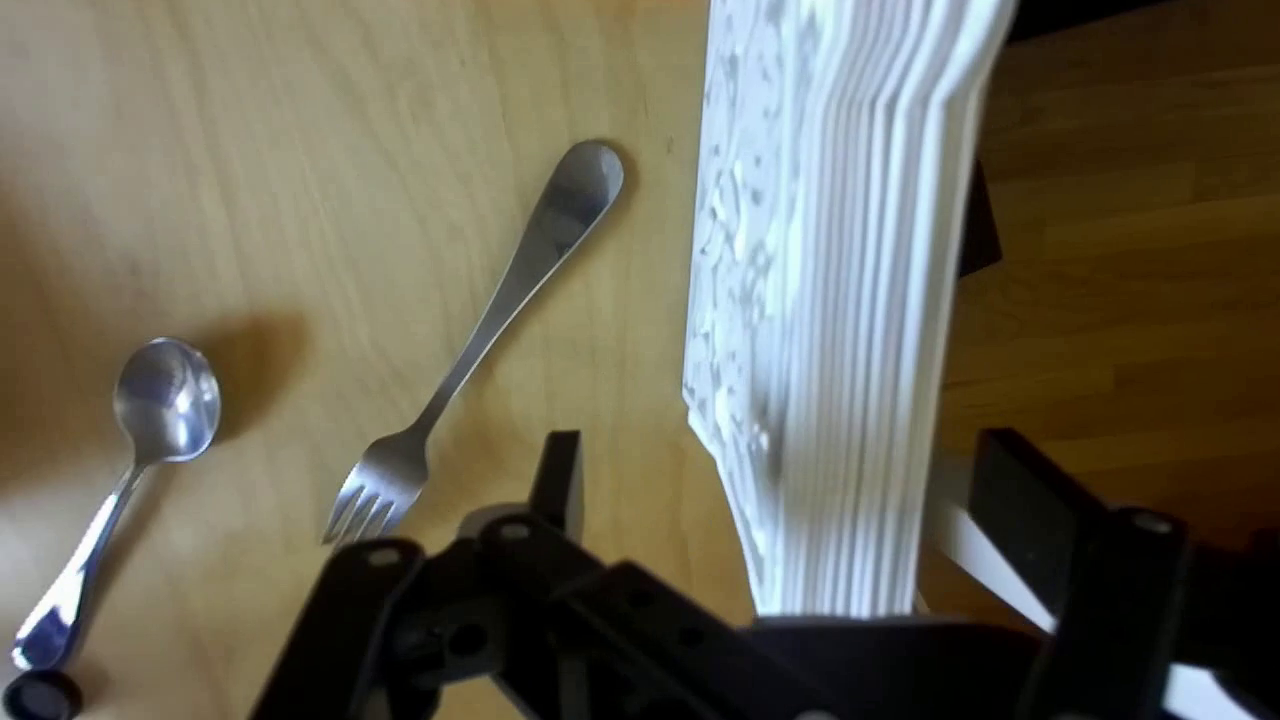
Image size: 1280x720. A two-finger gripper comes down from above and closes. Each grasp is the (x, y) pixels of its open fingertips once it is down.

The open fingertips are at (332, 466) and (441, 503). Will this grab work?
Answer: Yes

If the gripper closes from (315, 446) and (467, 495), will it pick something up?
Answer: Yes

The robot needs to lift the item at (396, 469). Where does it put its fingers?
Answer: [[331, 455], [438, 513]]

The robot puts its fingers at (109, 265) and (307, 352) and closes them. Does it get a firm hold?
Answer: No

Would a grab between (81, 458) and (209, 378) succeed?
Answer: No

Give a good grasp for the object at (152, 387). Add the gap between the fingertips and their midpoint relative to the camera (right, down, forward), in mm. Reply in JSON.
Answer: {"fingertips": [[77, 369], [266, 453]], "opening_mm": 78, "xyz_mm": [-190, 19, 296]}

